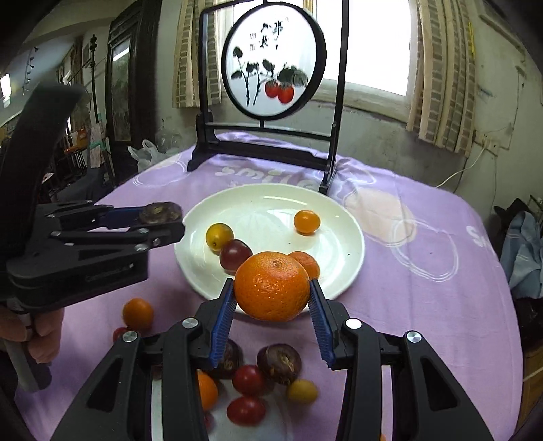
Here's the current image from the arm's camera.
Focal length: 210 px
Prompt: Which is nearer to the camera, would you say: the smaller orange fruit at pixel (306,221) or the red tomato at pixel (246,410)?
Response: red tomato

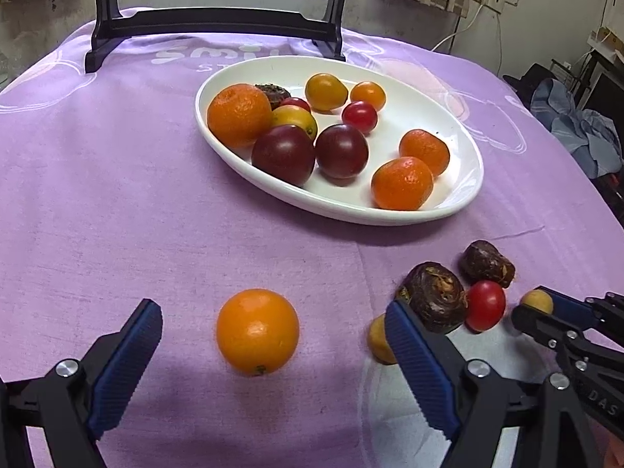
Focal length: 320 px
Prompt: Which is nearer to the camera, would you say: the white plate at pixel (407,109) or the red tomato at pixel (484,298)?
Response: red tomato

